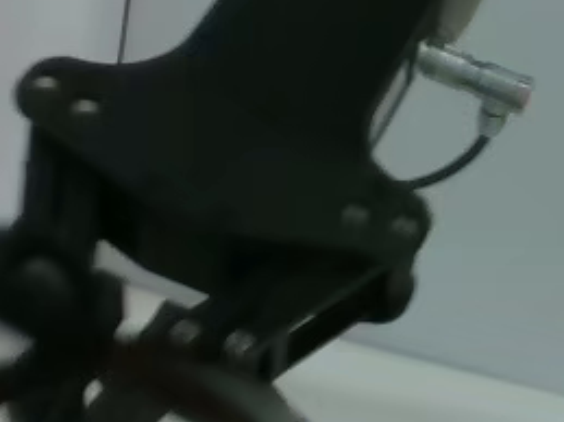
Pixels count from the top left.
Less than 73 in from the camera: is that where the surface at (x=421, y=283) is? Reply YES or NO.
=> YES
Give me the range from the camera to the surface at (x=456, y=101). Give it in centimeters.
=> 84.7 cm
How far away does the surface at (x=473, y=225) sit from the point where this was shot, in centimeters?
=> 85.5 cm
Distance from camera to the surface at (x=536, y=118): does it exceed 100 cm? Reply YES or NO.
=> NO
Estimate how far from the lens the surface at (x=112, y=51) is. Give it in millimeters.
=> 901 mm
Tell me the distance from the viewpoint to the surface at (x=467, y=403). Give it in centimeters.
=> 79.0 cm
